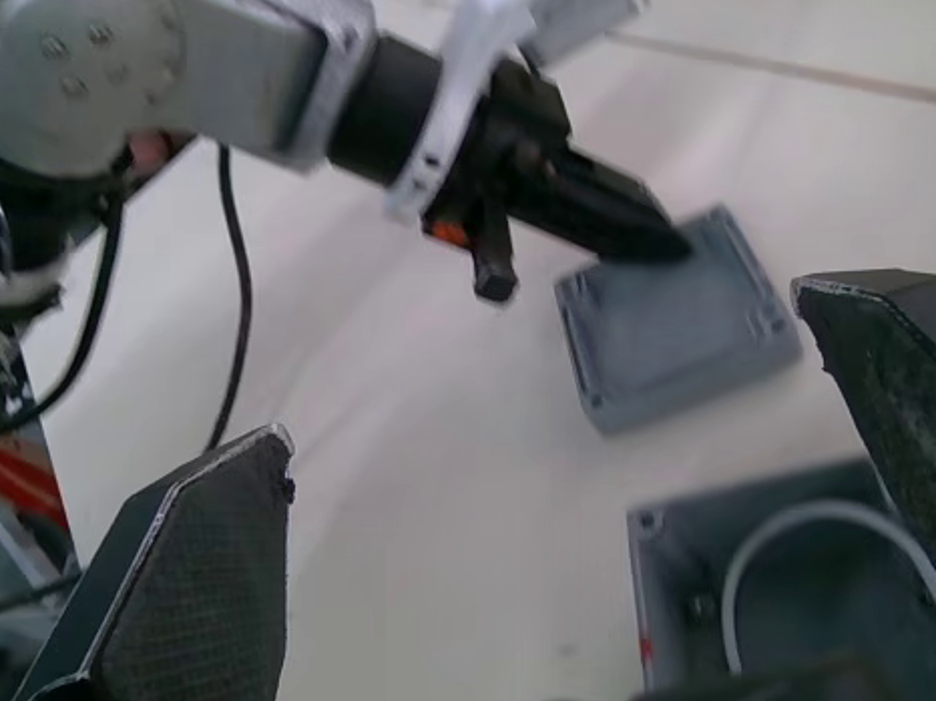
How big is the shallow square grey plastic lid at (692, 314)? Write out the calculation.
True span ≈ 7.2 cm
Endpoints: (575, 369), (768, 279)
Span in the image = √((768 - 575)² + (369 - 279)²) = 213 px
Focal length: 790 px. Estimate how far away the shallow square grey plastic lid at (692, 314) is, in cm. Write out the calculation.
Depth = focal length · true span / span in the image = 790 · 7.2 / 213 = 26.7 cm
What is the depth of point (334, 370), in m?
0.358
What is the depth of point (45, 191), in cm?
24.3
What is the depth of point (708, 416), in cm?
25.2
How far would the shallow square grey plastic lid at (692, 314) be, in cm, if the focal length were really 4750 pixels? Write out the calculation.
Depth = focal length · true span / span in the image = 4750 · 7.2 / 213 = 160.6 cm
